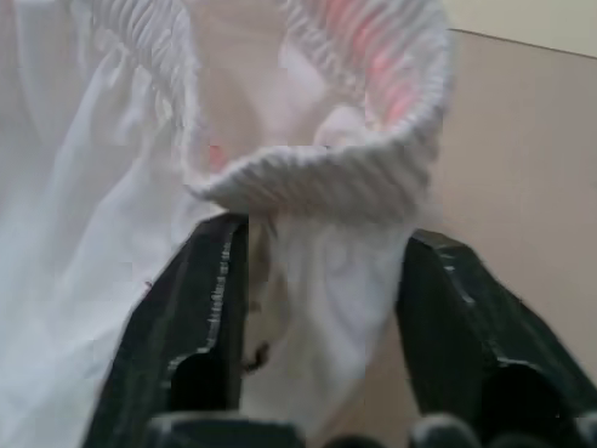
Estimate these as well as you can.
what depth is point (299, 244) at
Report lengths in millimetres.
~85 mm
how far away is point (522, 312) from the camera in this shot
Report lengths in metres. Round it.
~0.07 m
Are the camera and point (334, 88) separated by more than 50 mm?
Yes
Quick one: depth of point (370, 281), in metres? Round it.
~0.08 m
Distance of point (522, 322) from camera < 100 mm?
Yes
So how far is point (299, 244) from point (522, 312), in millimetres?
~37 mm
